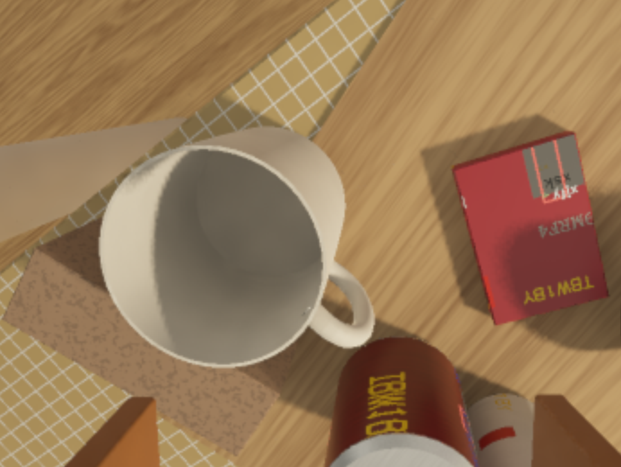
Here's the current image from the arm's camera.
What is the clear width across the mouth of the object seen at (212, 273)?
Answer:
86 mm
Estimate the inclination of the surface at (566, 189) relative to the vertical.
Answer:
90 deg
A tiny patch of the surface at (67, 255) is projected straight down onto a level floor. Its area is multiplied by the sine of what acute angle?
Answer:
1 deg
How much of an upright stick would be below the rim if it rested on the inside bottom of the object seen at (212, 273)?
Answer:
111 mm
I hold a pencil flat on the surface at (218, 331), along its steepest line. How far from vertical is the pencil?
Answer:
0 deg
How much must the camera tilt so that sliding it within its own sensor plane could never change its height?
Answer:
16 deg
